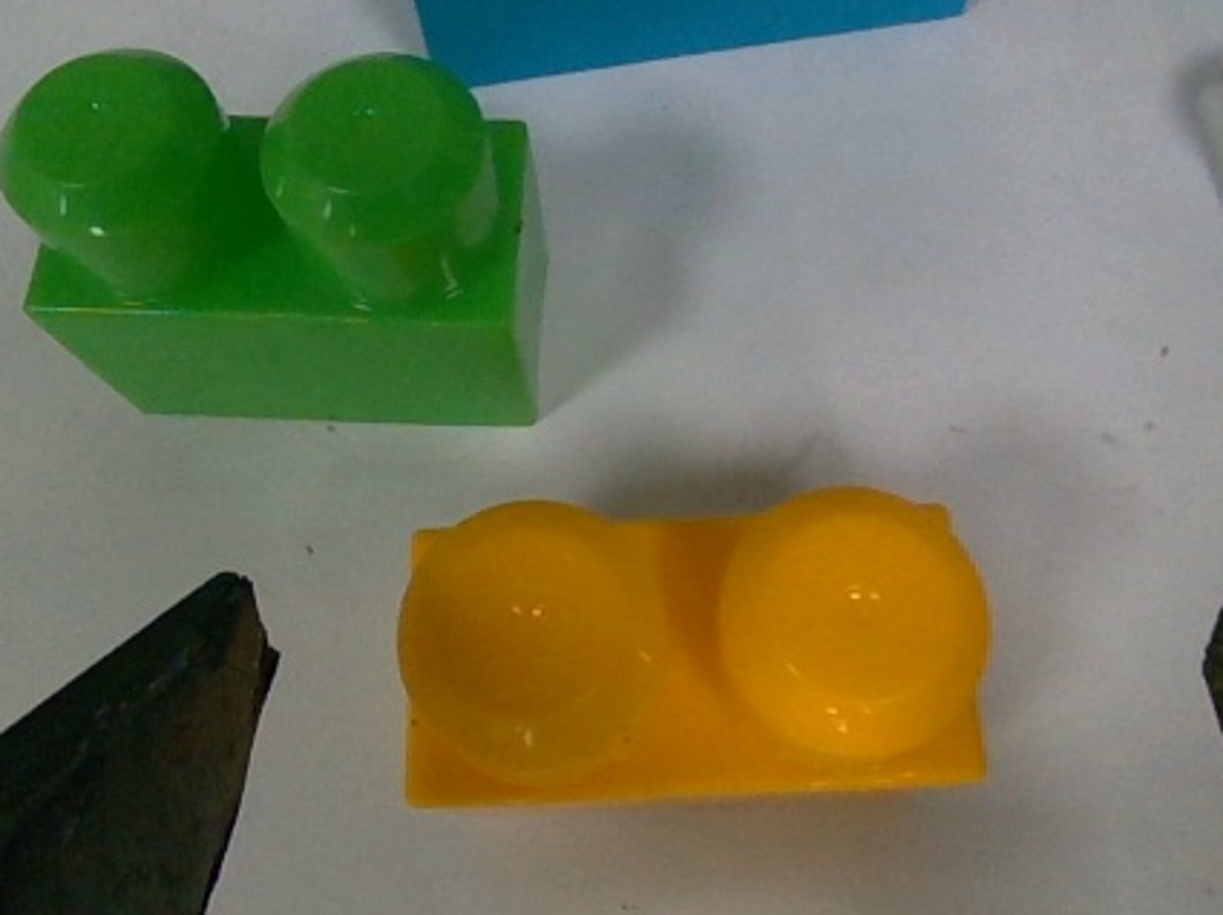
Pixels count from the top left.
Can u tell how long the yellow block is About 57 mm, I think.
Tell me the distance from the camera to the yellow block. Depth: 123 mm.
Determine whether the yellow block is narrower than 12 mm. no
